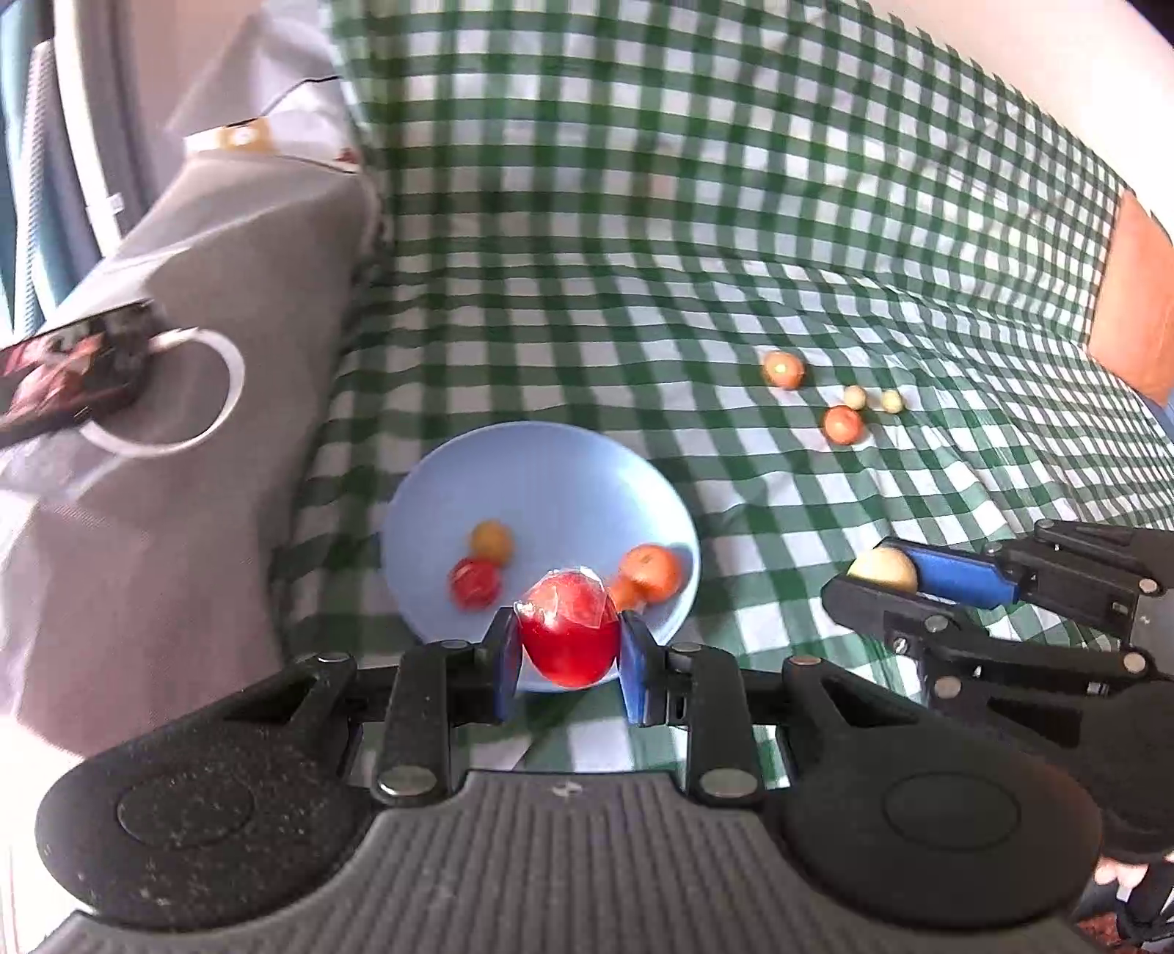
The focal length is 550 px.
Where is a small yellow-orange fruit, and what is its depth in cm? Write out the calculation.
Position in the image: (490, 541)
Edges: (470, 534), (513, 549)
Size in the image = √((513 − 470)² + (549 − 534)²) = 46 px
Real size ≈ 2.8 cm
Distance = focal length × real size / size in the image = 550 × 2.8 / 46 = 33.5 cm
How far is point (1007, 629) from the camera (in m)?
0.347
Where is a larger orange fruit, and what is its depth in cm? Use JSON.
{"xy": [650, 573], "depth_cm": 32.1}
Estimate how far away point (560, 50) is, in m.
0.468
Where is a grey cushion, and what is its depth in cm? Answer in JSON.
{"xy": [184, 294], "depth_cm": 24.1}
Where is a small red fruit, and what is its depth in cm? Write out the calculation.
Position in the image: (475, 582)
Edges: (449, 584), (502, 584)
Size in the image = 502 − 449 = 53 px
Real size ≈ 3.1 cm
Distance = focal length × real size / size in the image = 550 × 3.1 / 53 = 32.2 cm
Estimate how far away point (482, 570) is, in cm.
31.0
